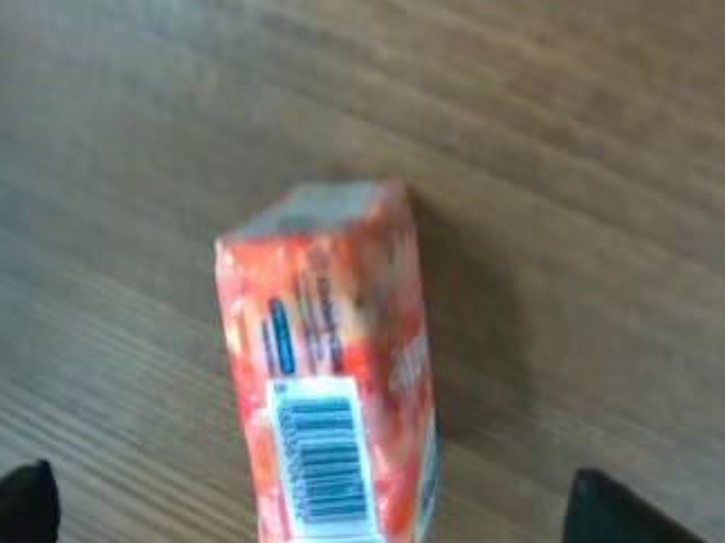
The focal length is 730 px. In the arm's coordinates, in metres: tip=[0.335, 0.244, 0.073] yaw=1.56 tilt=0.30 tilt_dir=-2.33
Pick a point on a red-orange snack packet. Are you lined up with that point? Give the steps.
Red-orange snack packet: pixel (319, 270)
Where the gripper would land: (350, 398)
Gap right in the picture ≈ -0.005 m
Gap up in the picture ≈ 0.022 m
Picture right, in the arm's axes = (cos(yaw), sin(yaw)) = (cos(1.56), sin(1.56)) = (0.011, 1.000)
Picture up, in the arm's axes = (-sin(yaw), cos(yaw)) = (-1.000, 0.011)
Move = gap right × picture right + gap up × picture up = -0.005 × (0.011, 1.000) + 0.022 × (-1.000, 0.011) = (-0.022, -0.005) m
Goal = tip + move = (0.335, 0.244) + (-0.022, -0.005) = (0.313, 0.239) m
Distance to move = √((-0.022)² + (-0.005)²) = 0.023 m
Lined up (within 0.02 m)? 0.023 ≥ 0.02, so no
